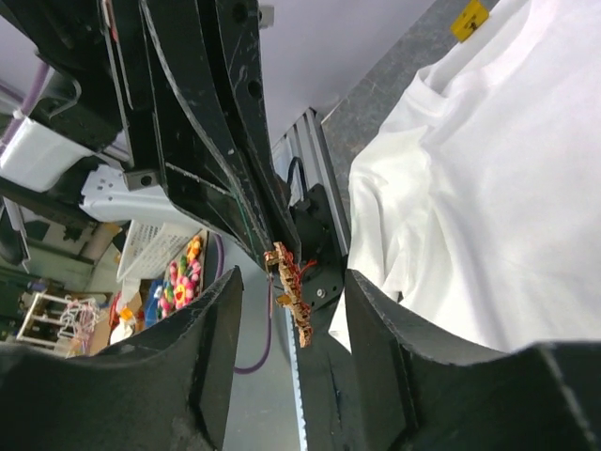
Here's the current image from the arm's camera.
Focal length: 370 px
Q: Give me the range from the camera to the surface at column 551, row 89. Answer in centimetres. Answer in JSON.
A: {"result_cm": 33.3}
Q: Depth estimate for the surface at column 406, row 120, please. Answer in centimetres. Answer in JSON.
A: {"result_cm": 44.5}
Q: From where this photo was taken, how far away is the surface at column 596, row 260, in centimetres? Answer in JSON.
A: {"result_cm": 25.8}
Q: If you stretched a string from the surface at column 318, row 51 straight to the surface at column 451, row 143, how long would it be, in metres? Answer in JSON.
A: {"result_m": 0.353}
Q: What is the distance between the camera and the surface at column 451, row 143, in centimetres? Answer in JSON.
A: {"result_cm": 38.1}
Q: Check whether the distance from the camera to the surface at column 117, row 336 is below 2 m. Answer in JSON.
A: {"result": false}
